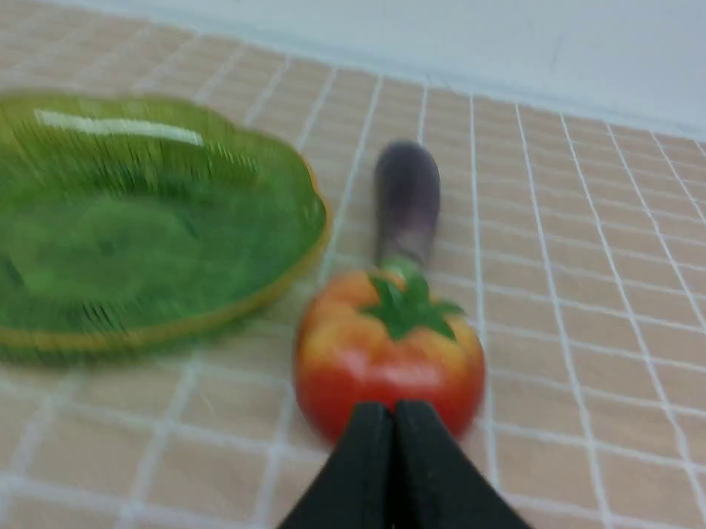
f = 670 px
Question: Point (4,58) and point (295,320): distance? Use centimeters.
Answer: Roughly 40.3 centimeters

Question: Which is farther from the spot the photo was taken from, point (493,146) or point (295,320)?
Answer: Point (493,146)

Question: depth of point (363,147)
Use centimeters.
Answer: Roughly 57.0 centimeters

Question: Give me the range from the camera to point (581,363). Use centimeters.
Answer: Roughly 37.6 centimeters

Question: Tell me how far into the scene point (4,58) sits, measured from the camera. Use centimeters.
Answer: Roughly 59.1 centimeters

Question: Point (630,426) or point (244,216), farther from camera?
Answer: Point (244,216)

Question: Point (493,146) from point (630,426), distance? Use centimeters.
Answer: Roughly 34.1 centimeters

